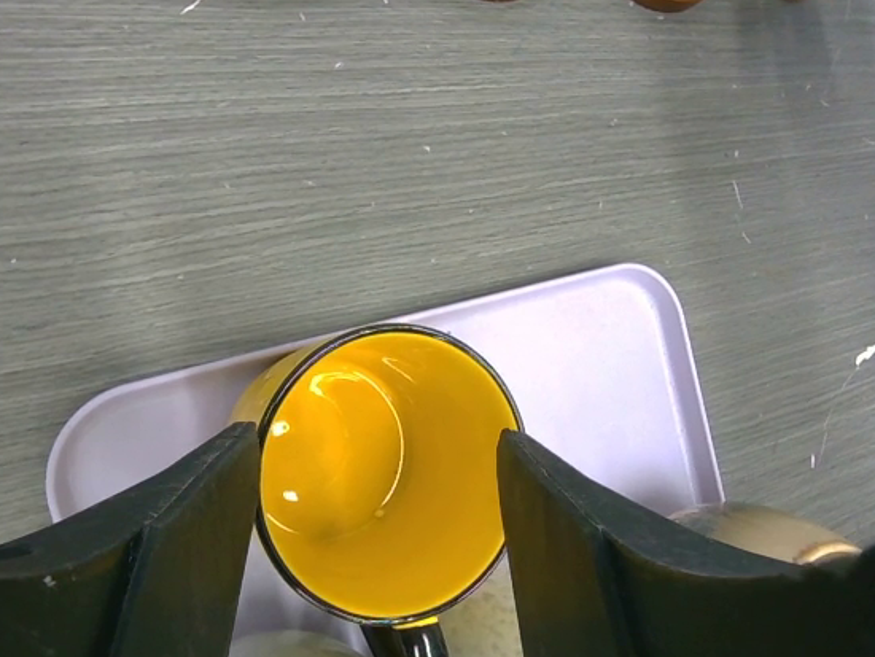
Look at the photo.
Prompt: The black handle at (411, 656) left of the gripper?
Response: no

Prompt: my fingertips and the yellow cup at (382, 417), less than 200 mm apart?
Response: yes

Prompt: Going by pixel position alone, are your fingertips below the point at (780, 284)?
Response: yes

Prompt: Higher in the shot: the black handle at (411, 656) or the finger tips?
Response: the finger tips

